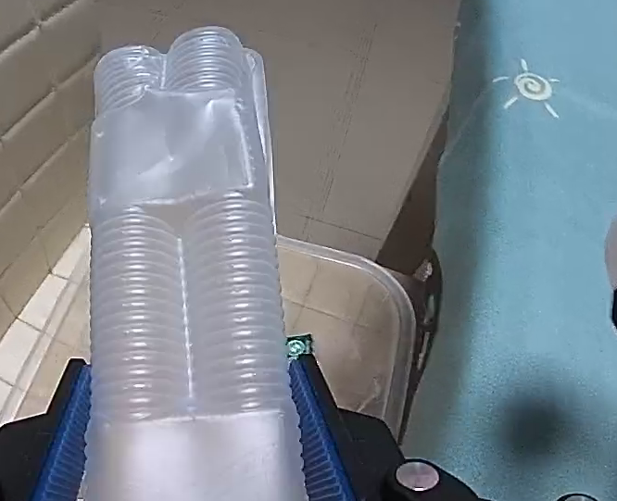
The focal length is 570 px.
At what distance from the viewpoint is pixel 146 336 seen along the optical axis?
4.37 inches

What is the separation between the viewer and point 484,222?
0.26m

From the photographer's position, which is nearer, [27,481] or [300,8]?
[27,481]

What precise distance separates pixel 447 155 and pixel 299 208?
33.95 inches

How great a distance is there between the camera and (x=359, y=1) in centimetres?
171.5

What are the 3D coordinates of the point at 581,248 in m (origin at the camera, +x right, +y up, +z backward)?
(0.126, 0.000, -0.240)

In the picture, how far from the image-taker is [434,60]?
1.59 metres

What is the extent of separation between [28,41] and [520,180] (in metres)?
0.34

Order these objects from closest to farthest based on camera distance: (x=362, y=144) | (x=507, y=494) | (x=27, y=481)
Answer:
(x=27, y=481) → (x=507, y=494) → (x=362, y=144)

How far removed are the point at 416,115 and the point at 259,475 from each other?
1.43 metres

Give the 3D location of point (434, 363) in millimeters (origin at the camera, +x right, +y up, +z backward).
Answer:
(57, -50, -246)

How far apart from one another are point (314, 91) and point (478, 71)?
3.698ft

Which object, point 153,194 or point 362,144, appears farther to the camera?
point 362,144

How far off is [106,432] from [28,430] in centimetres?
2.1

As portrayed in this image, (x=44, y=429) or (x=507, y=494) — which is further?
(x=507, y=494)

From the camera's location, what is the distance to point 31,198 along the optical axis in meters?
0.44

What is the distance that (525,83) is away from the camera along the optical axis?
0.30 m

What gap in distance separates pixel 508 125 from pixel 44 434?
271 mm

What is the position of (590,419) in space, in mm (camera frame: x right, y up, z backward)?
(112, -64, -195)

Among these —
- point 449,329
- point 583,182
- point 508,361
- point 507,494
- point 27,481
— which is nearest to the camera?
point 27,481

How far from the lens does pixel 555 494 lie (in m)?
0.18

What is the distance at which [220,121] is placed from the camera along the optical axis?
0.14m

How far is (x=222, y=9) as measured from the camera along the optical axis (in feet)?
5.19
